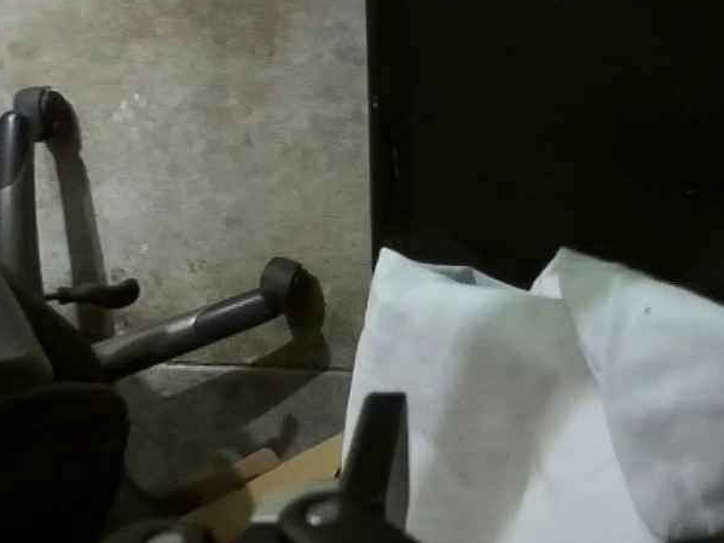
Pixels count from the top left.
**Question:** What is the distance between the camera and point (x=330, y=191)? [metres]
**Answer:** 1.131 metres

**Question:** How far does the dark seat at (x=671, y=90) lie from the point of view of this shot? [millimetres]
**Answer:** 276 millimetres

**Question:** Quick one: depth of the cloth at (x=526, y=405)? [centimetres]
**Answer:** 18.5 centimetres

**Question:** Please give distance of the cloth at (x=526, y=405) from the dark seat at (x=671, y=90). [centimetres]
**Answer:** 14.1 centimetres

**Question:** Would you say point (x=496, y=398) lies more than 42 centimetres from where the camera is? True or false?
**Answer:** False

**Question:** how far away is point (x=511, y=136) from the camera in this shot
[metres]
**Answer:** 0.296 metres

